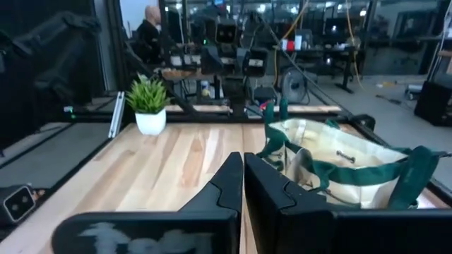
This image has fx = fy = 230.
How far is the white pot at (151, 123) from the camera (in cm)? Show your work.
Physical size ≈ 7.9 cm
Edges: (137, 125), (165, 121)
Size in pixels = √((165 - 137)² + (125 - 121)²) = 28 px
Distance = focal length × physical size / size in pixels = 230 × 7.9 / 28 = 64.9 cm
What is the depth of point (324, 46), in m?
4.148
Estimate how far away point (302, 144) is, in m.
0.407
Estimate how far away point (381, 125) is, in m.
2.847
